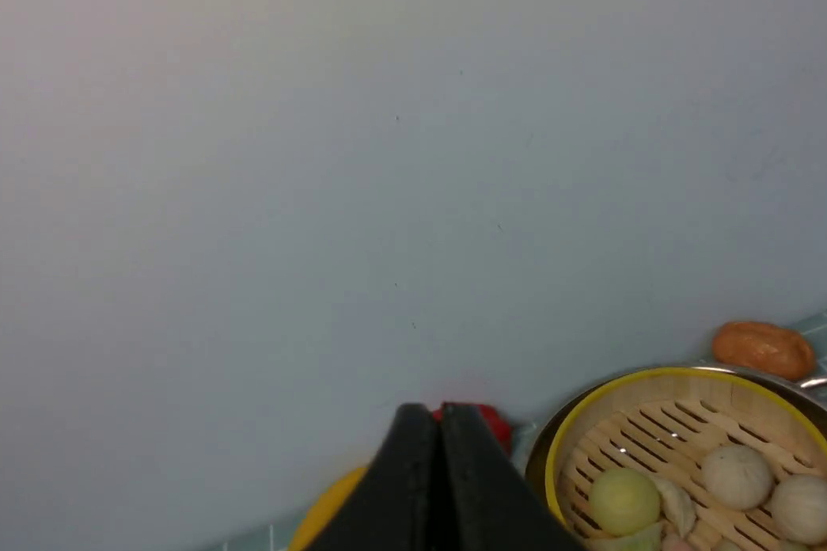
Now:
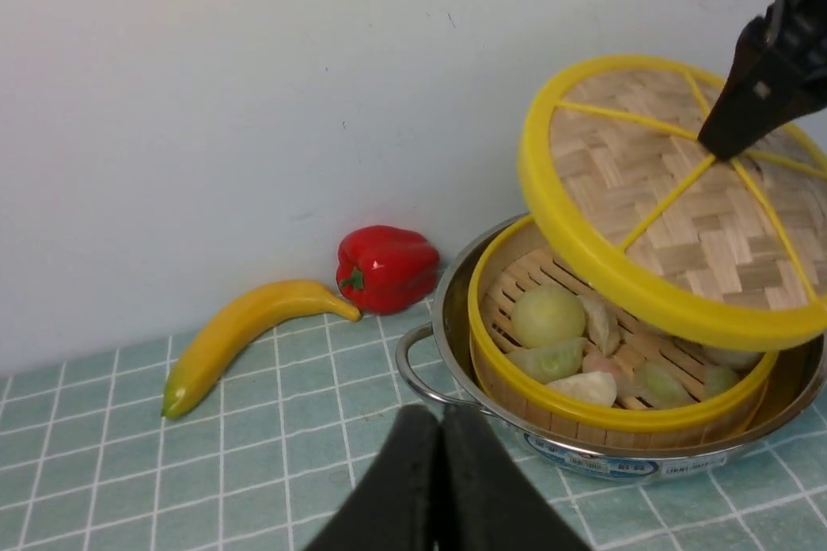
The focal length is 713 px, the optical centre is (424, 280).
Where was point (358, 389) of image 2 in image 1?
out of view
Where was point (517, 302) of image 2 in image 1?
[593, 482]
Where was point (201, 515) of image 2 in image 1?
out of view
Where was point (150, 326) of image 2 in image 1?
[255, 516]
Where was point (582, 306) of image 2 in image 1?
[656, 488]
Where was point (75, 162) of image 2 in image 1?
[185, 395]
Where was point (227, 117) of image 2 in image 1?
[312, 340]
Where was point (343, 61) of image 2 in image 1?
[408, 280]
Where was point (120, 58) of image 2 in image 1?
[219, 310]
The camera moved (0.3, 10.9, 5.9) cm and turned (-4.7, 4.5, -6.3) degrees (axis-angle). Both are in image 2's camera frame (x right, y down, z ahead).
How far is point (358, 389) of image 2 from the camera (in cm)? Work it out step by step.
Same point in image 1: out of view, so can't triangulate
Estimated depth ≈ 55.5 cm
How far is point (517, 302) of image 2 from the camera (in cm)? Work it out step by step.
Same point in image 1: (593, 482)
Lens distortion: small
Without the rotation = (593, 482) rotated by (4.7, -4.5, 6.3) degrees = (513, 431)
Parallax in y = 431 − 302 = 129 px
Pixels from centre = 431 − 280 = 151 px
Depth = (focal length × move down − pixels from centre × move ahead) ÷ parallax = (713 × 10.9 − 151 × 5.9) ÷ 129 = (7771.7 − 890.9) ÷ 129 = 6880.8 ÷ 129 = 53.3 cm
